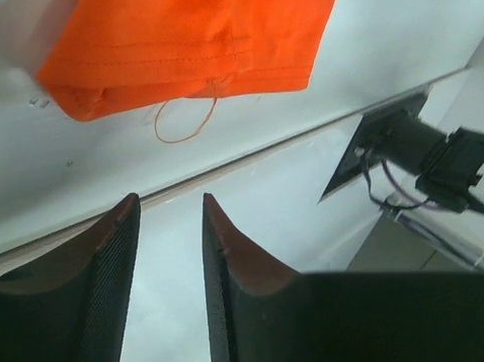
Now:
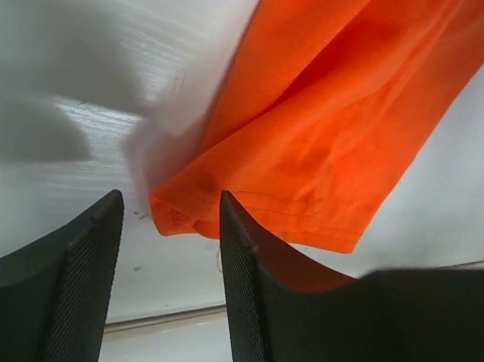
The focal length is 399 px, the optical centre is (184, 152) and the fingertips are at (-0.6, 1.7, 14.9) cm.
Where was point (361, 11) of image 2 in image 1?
out of view
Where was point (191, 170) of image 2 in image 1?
[67, 32]
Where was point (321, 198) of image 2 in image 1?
[246, 35]
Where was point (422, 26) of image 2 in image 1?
out of view
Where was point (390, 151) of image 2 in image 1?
out of view
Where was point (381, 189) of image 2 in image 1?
[319, 9]
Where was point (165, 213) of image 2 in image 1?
[67, 95]
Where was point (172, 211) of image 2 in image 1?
[73, 90]
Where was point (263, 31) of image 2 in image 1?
out of view
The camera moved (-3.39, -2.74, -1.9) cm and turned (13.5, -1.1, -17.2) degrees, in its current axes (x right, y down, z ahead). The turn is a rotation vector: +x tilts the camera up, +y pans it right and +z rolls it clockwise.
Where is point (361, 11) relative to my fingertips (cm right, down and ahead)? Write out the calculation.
Same point in image 1: out of view, so can't triangulate
Depth by eye: about 16.6 cm
Right of the camera = (x - centre x) * depth / focal length = (361 - 184) * 16.6 / 399 = 7.4 cm
Down from the camera = (y - centre y) * depth / focal length = (11 - 152) * 16.6 / 399 = -5.9 cm
Offset = (right, down, depth) - fingertips = (7.4, -5.9, 16.6) - (-0.6, 1.7, 14.9) = (8.0, -7.6, 1.7) cm
Between the fingers? no
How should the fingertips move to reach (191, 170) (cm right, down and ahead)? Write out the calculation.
Same point in image 1: (67, 32)
Lens distortion: small
With the camera's turn undone = (67, 32) rotated by (-13.5, 1.1, 17.2) degrees = (106, 102)
Parallax in x = 106 - 191 = -85 px
Pixels from centre = 106 - 184 = -78 px
Depth = (focal length * move right - pixels from centre * move ahead) / parallax = (399 * (-3.39) - (-78) * (-1.9)) / (-85) = (-1352.61 - 148.2) / (-85) = -1500.81 / (-85) = 17.7 cm
Right of the camera = (x - centre x) * depth / focal length = (191 - 184) * 17.7 / 399 = 0.3 cm
Down from the camera = (y - centre y) * depth / focal length = (170 - 152) * 17.7 / 399 = 0.8 cm
Offset = (right, down, depth) - fingertips = (0.3, 0.8, 17.7) - (-0.6, 1.7, 14.9) = (0.9, -0.9, 2.8) cm
Between the fingers? no
